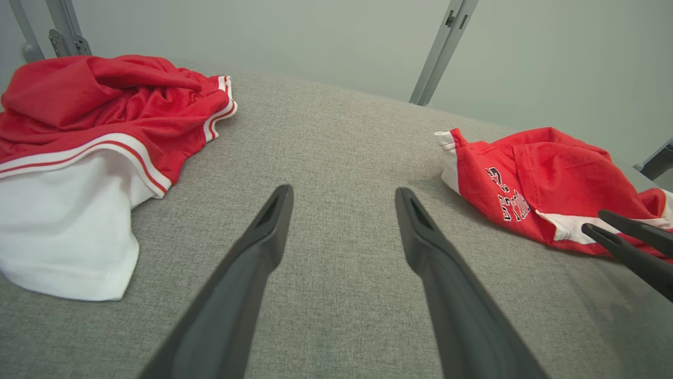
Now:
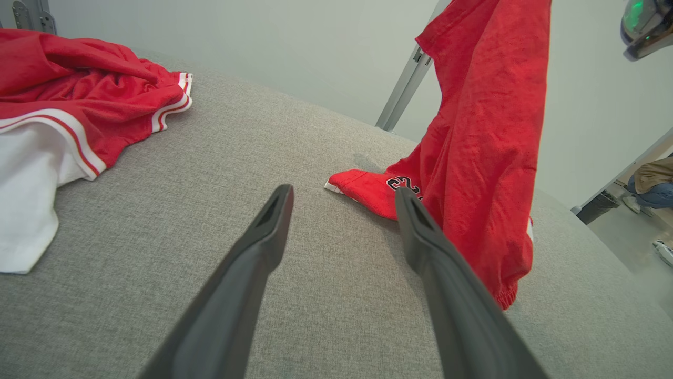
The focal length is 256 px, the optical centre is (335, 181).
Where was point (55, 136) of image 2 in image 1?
[121, 159]
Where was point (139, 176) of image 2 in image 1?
[203, 188]
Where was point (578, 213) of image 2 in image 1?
[642, 171]
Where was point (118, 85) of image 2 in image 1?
[166, 99]
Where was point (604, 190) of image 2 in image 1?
[670, 144]
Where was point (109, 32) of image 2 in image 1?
[137, 46]
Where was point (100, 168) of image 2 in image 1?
[166, 185]
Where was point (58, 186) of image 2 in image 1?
[131, 209]
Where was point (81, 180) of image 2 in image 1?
[151, 200]
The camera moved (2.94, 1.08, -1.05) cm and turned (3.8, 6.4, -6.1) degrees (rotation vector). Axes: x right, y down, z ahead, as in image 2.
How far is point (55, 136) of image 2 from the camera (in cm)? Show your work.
Same point in image 1: (121, 159)
Lens distortion: too large to triangulate
Estimated depth: about 16.2 cm
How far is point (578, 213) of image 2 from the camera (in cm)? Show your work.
Same point in image 1: (642, 171)
Lens distortion: too large to triangulate
Estimated depth: about 106.6 cm
